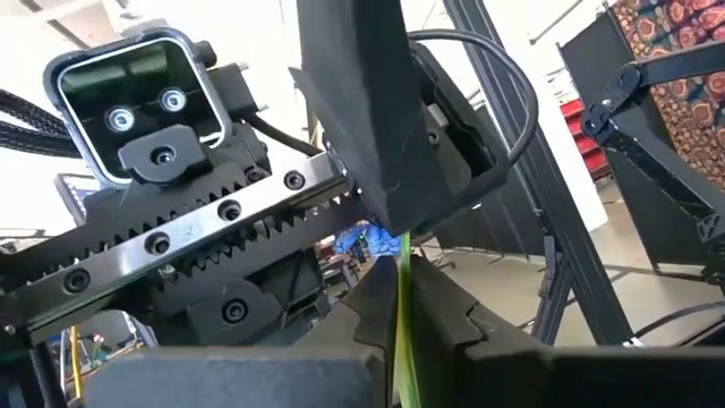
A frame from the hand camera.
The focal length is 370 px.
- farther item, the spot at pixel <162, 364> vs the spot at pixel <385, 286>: The spot at pixel <385, 286>
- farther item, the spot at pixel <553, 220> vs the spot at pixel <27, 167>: The spot at pixel <27, 167>
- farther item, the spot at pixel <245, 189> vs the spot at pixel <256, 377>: The spot at pixel <245, 189>
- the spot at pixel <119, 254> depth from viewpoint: 98 mm
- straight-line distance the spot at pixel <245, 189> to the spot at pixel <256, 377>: 81 mm
